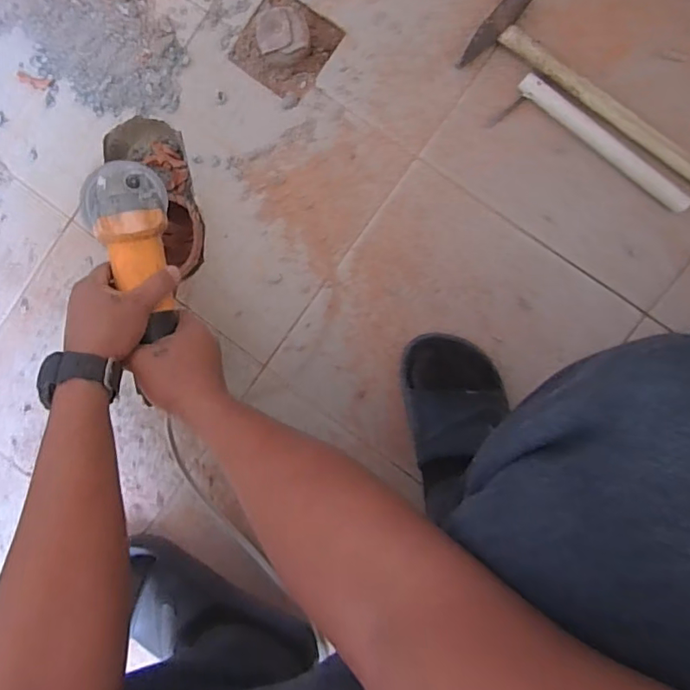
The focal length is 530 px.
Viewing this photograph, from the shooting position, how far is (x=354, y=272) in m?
0.606

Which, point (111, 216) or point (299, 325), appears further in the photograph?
point (299, 325)

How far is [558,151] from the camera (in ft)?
1.861

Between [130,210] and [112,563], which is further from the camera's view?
[130,210]

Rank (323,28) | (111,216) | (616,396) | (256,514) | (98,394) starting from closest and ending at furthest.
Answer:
(616,396)
(256,514)
(98,394)
(111,216)
(323,28)

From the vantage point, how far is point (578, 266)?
0.606 m

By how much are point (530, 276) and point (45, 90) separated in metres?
0.616

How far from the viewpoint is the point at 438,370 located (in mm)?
591

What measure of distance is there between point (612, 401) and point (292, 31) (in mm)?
476

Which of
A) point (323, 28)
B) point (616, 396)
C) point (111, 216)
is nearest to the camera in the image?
point (616, 396)

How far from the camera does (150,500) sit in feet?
2.248

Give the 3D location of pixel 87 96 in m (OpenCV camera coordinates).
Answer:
(-0.313, -0.301, 0.568)

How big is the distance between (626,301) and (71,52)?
0.699 metres

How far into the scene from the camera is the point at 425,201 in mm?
584

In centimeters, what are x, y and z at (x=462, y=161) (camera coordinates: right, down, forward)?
(13.3, -21.4, 58.9)

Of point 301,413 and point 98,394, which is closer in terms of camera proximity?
point 98,394

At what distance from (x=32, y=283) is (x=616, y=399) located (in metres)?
0.645

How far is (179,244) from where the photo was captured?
26.45 inches

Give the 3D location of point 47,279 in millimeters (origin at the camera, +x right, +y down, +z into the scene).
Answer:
(-374, -85, 626)

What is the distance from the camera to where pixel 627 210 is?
0.576 m

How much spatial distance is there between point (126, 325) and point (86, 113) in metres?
0.298

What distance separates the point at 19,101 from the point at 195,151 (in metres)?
0.235

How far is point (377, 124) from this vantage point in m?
0.570
